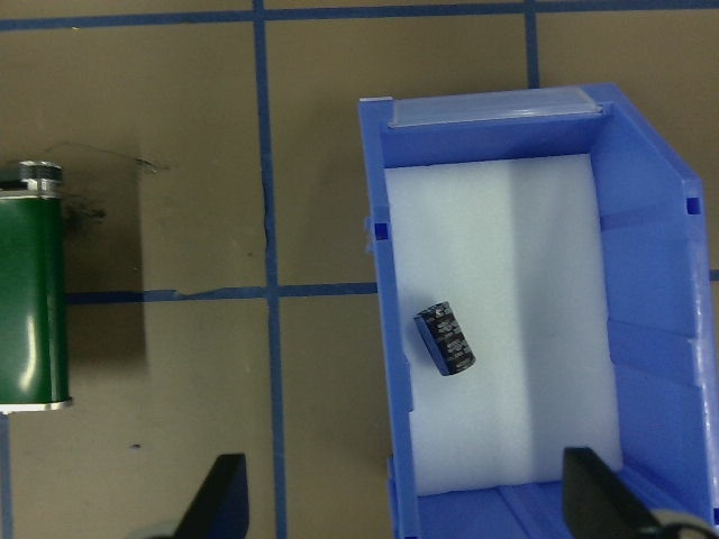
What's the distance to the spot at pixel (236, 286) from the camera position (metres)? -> Roughly 0.452 m.
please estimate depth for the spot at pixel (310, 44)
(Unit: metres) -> Roughly 0.454 m.
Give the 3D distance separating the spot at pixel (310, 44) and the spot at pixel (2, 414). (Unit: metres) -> Roughly 0.420 m.
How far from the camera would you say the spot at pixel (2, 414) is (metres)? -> Roughly 0.449 m.
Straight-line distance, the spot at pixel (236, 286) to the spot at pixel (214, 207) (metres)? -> Roughly 0.072 m.
